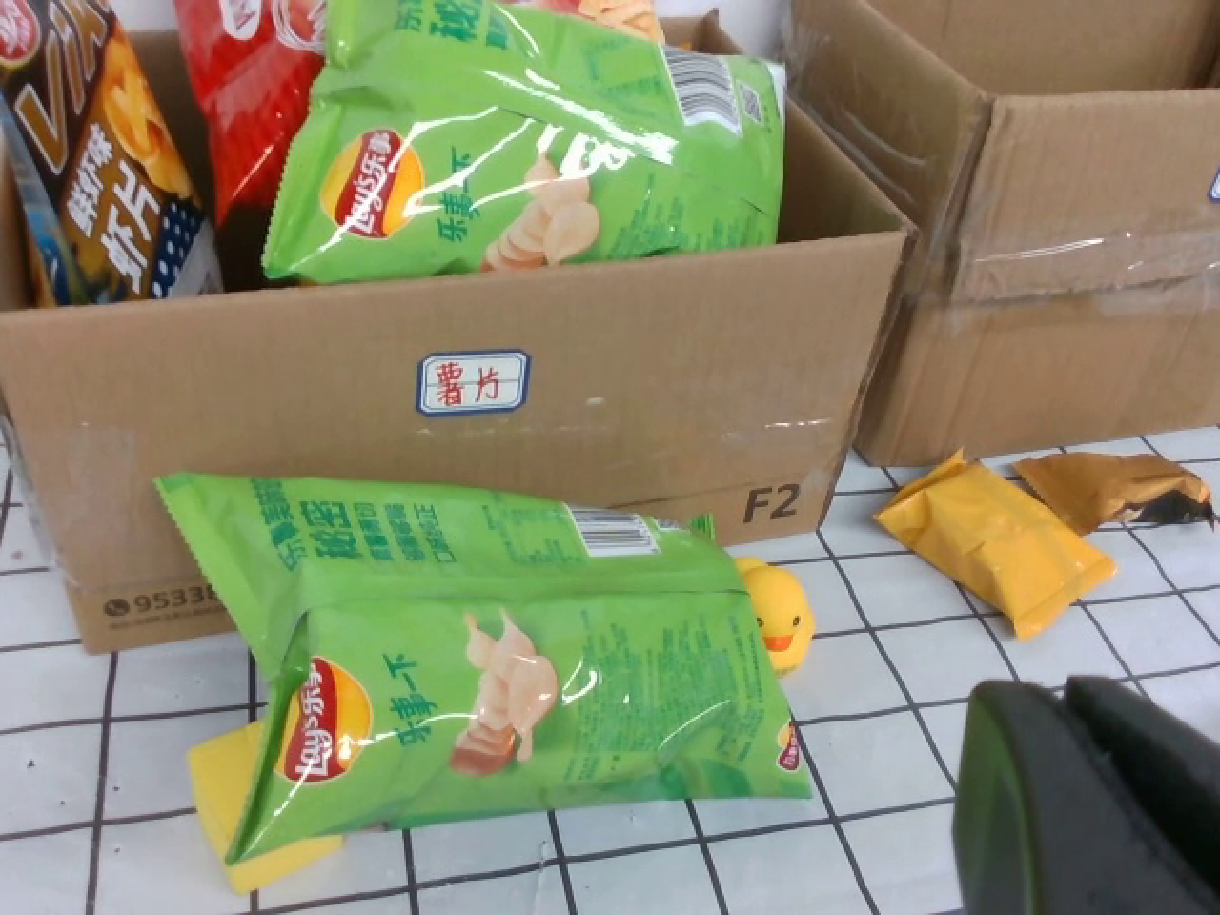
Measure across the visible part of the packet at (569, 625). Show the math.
Physical size ≈ 16.4 cm
Edges: (258, 662), (750, 605)
Apparent size = √((750 − 258)² + (662 − 605)²) = 495 px
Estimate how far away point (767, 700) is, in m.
0.390
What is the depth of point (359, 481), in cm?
38.4
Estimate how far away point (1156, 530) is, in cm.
54.1
